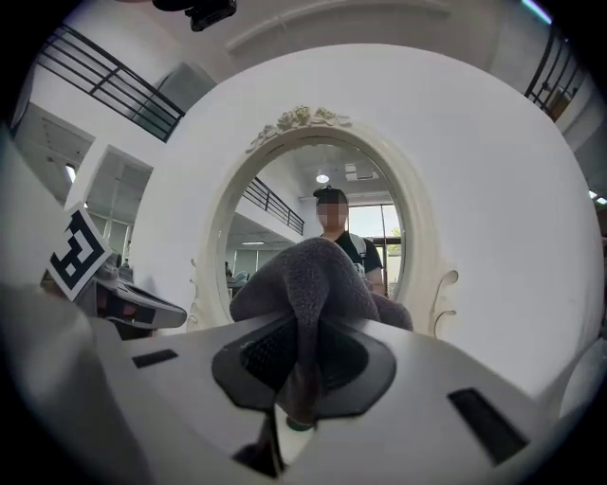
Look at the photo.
The 3D distance between point (209, 310) and point (324, 330) comes to 14 inches.
In this photo, of point (303, 256) and point (307, 116), the more distant one is point (307, 116).
The estimated depth of point (209, 310) from the camera is 12 inches.
Point (320, 364) and point (326, 107) are 20 inches apart.
From the camera's viewpoint, the farther of point (411, 174) and point (324, 330) is point (411, 174).
From the camera's viewpoint, the closer of point (326, 107) and point (320, 364) is point (320, 364).
The direct distance between point (307, 116) and point (303, 256) works out to 15 inches.
